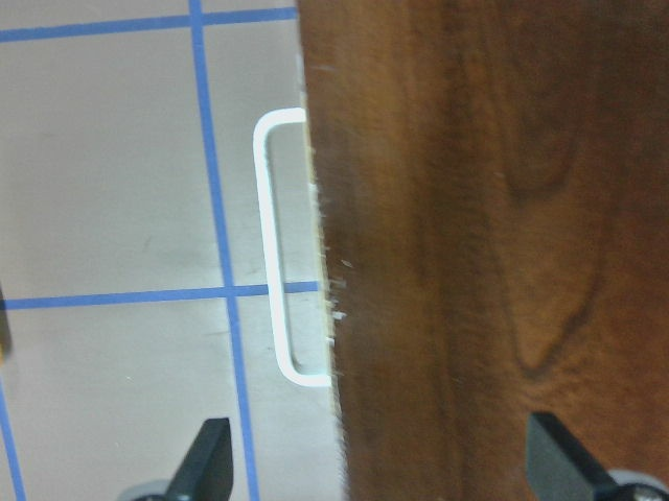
How far is it, along the gripper's heading, from the fingertips to the white bent handle at pixel (291,115)?
A) 104 cm
B) 67 cm
C) 29 cm
D) 44 cm
Answer:
C
Which way should I jog the tool to line it up with the white bent handle at pixel (291,115), left or right?
A) left
B) right
Answer:
A
In the end effector frame, what up/down move lines me up with the white bent handle at pixel (291,115)?
A) up by 15 cm
B) down by 15 cm
Answer:
A
